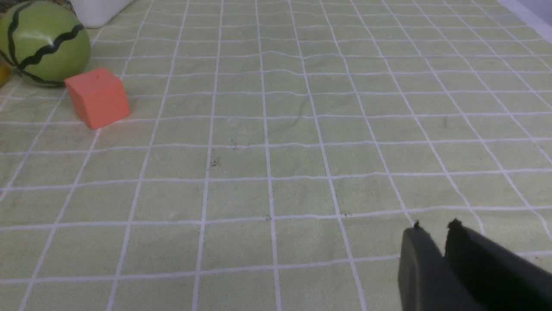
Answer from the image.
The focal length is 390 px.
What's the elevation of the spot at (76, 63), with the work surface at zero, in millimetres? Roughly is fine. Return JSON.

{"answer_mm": 28}

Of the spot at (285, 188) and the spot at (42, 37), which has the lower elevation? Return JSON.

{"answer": "spot at (285, 188)"}

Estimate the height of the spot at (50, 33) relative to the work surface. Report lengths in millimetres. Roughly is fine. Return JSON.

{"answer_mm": 61}

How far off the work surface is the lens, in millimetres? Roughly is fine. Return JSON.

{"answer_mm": 217}

